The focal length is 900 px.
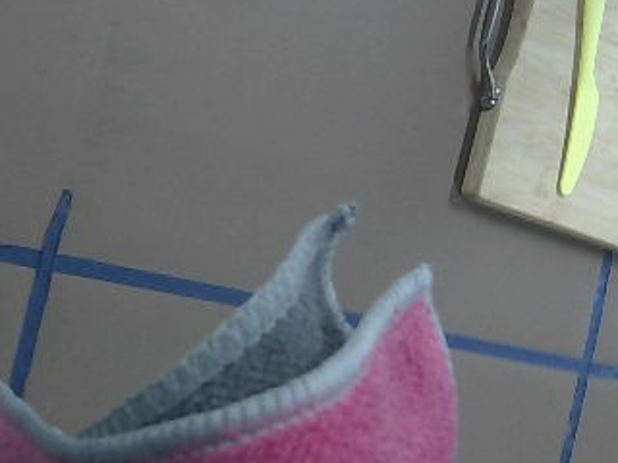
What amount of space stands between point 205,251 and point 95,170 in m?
0.079

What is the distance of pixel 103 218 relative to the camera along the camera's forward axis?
1.536 feet

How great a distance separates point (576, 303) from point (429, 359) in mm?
494

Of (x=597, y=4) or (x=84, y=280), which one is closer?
(x=84, y=280)

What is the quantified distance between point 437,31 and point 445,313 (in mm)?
180

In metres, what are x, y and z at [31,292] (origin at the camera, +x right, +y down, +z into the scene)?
(-0.142, 0.032, 0.452)

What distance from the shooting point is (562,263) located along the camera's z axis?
2.107 feet

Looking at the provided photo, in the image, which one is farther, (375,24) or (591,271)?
(591,271)

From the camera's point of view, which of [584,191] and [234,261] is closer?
[234,261]

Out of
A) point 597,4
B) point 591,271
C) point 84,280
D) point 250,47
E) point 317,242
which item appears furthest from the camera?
point 591,271

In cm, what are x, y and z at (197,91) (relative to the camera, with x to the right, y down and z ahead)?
(-6.1, -7.7, 49.0)

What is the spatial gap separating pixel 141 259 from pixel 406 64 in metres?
0.206

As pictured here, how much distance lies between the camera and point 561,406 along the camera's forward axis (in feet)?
2.147

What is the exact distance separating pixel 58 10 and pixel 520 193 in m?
0.316

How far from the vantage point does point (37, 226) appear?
0.450m

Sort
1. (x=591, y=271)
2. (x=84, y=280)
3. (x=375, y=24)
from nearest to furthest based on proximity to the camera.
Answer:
1. (x=84, y=280)
2. (x=375, y=24)
3. (x=591, y=271)

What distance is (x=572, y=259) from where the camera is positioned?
647mm

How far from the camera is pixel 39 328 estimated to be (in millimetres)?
456

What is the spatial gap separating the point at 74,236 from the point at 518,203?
0.292m

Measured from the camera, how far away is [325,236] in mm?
209

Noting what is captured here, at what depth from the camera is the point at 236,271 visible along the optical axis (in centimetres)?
51.2

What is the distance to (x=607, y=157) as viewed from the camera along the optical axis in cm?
63.5

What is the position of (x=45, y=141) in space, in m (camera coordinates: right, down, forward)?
(-0.135, -0.046, 0.448)
